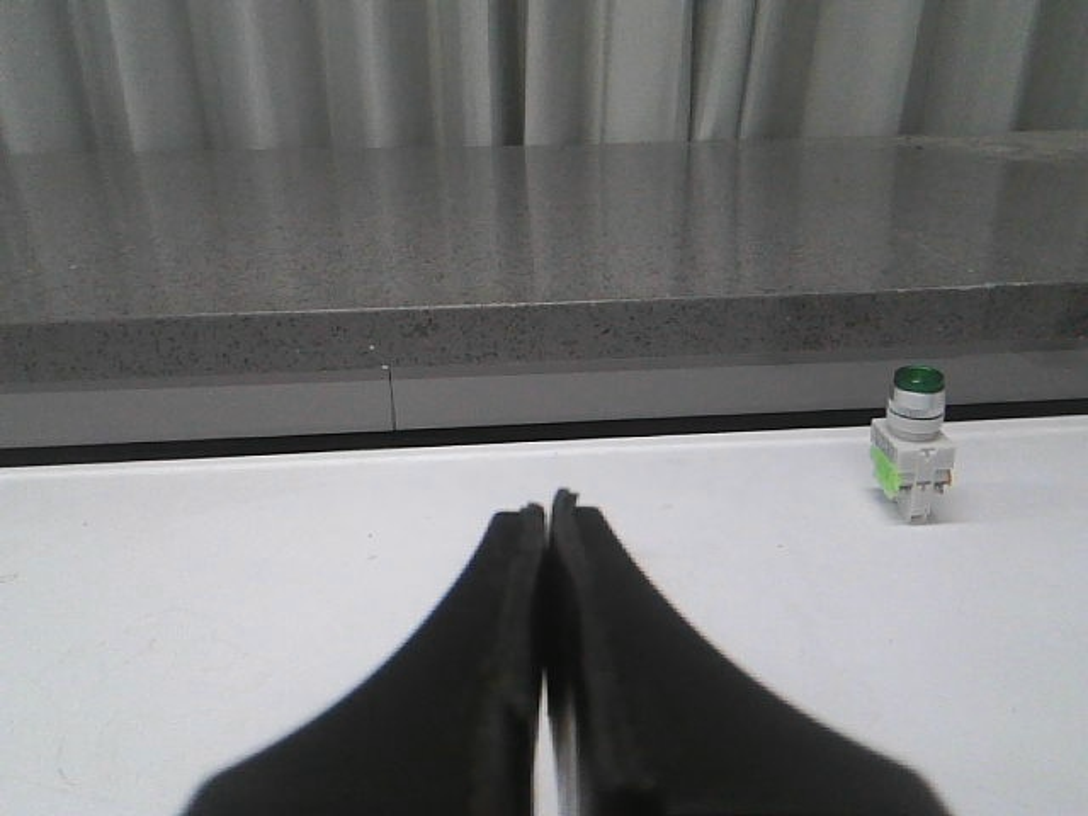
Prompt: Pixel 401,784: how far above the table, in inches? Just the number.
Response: 8.4

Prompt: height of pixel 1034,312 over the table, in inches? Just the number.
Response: 3.1

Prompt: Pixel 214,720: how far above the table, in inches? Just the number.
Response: 0.0

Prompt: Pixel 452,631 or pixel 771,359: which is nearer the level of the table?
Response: pixel 771,359

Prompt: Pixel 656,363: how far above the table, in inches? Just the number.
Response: 2.0

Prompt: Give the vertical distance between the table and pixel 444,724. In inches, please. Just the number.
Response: 8.3

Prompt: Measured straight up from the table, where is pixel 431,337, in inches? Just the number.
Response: 3.0

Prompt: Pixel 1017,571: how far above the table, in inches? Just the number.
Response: 0.0

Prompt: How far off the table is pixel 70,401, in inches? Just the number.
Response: 1.6

